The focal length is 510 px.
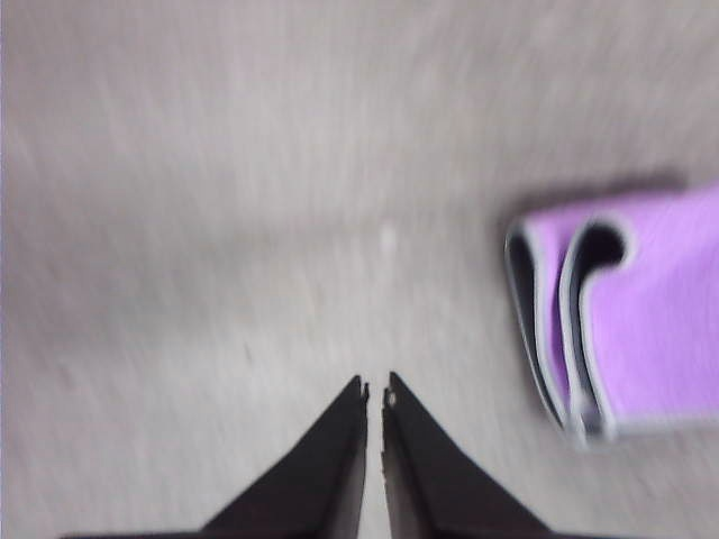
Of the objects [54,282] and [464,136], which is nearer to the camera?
[54,282]

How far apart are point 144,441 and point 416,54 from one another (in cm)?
23.1

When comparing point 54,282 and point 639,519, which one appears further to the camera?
point 639,519

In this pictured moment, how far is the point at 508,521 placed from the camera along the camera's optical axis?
0.070 m

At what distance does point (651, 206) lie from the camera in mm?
275

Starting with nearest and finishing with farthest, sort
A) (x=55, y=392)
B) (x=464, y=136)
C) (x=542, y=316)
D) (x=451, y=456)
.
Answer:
(x=451, y=456)
(x=55, y=392)
(x=542, y=316)
(x=464, y=136)

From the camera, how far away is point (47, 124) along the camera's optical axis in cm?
22.7

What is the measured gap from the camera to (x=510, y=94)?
28.6 cm

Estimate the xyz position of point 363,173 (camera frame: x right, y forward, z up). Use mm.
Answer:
(-5, 260, 49)

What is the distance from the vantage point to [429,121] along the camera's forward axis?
0.272m

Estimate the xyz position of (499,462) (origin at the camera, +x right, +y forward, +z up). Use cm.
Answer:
(6.3, 25.7, -9.7)

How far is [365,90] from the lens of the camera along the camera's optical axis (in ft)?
0.871

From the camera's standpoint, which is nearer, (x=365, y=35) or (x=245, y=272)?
(x=245, y=272)

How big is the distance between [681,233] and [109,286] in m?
0.291

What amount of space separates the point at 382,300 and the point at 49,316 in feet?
0.481

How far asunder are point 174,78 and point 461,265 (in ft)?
0.549

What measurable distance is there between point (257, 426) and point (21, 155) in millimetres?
158

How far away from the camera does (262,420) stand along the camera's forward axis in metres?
0.233

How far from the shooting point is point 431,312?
26.0 centimetres

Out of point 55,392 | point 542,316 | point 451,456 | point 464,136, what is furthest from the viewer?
point 464,136

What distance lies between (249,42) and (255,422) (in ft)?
0.602

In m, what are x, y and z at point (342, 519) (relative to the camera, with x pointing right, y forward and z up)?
(-0.005, 0.080, -0.039)

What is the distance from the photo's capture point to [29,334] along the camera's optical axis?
21.6 cm
